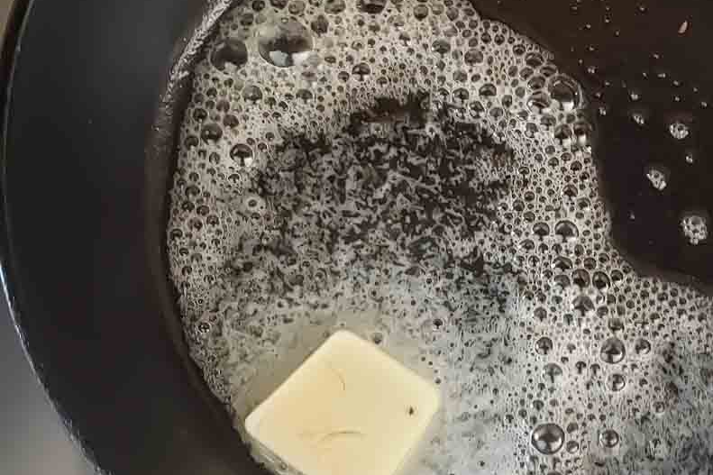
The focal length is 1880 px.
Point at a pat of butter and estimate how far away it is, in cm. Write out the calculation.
Position in the image: (346, 417)
Endpoints: (258, 443), (437, 389)
Size in the image = √((437 - 258)² + (443 - 389)²) = 187 px
Actual size ≈ 4.6 cm
Depth = focal length × actual size / size in the image = 1880 × 4.6 / 187 = 46.2 cm
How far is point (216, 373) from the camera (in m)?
0.48
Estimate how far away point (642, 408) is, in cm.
48.8
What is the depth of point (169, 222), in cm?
49.1
